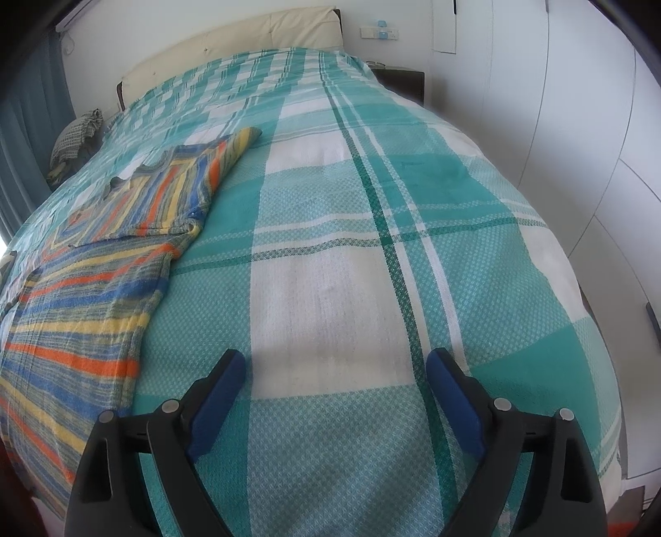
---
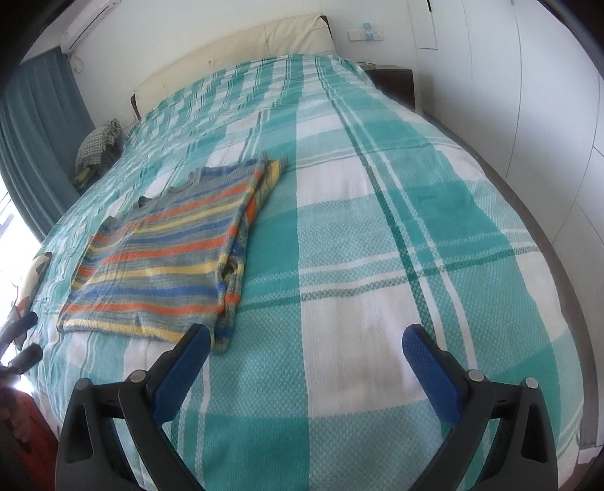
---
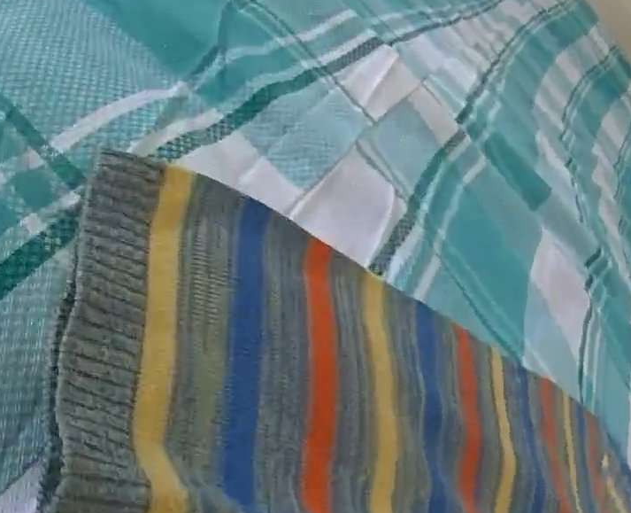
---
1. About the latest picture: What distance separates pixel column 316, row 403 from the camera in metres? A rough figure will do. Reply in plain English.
The camera sees pixel column 316, row 403 at a depth of 0.15m.
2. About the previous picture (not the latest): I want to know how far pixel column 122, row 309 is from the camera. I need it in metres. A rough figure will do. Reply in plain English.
Pixel column 122, row 309 is at a depth of 0.18m.
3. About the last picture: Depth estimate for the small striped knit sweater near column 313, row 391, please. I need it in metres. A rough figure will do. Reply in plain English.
The small striped knit sweater near column 313, row 391 has a depth from the camera of 0.16m.
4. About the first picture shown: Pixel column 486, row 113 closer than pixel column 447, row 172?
nope
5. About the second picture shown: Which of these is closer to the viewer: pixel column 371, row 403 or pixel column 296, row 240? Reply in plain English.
Of pixel column 296, row 240 and pixel column 371, row 403, the one nearer the lens is pixel column 371, row 403.
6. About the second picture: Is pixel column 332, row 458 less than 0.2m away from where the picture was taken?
yep
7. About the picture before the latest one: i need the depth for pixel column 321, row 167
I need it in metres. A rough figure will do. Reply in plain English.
Looking through the camera, pixel column 321, row 167 is about 0.25m away.
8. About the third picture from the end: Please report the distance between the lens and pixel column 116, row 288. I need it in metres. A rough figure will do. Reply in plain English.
Pixel column 116, row 288 has a depth from the camera of 0.13m.
